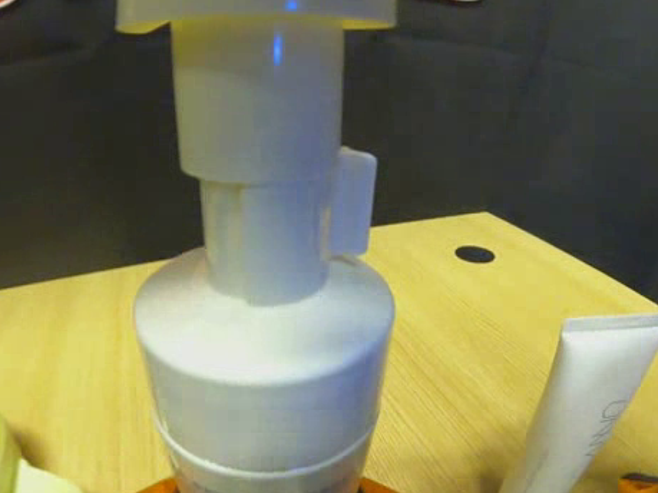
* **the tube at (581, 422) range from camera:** 16.8 centimetres.
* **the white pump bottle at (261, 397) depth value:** 6.8 centimetres.
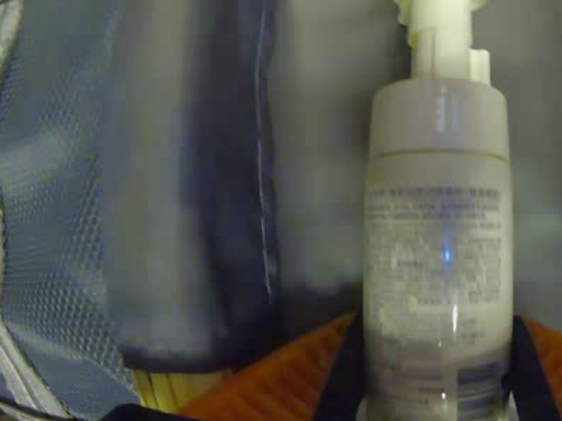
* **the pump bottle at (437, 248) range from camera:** 10.5 centimetres.
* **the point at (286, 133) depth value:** 16.9 centimetres.
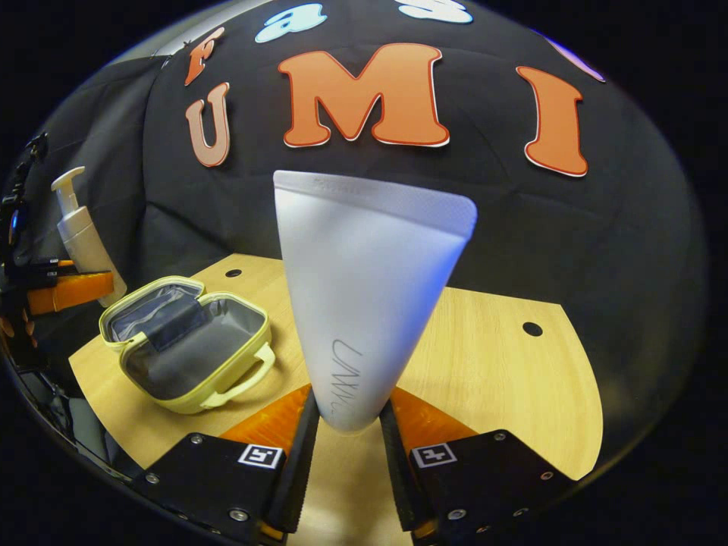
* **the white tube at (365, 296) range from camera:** 6.0 centimetres.
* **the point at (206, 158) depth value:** 59.3 centimetres.
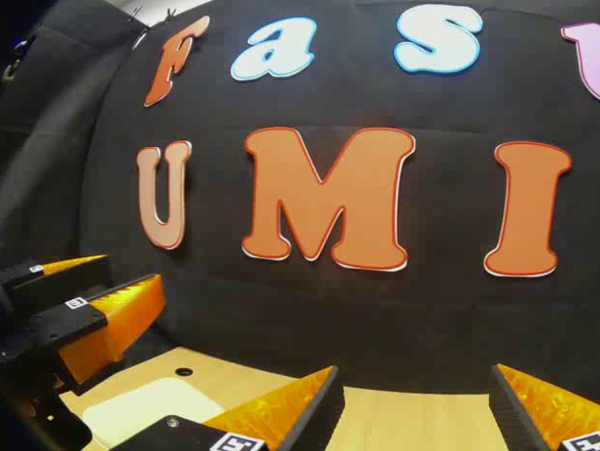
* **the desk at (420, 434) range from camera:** 48.6 centimetres.
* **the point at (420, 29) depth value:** 54.3 centimetres.
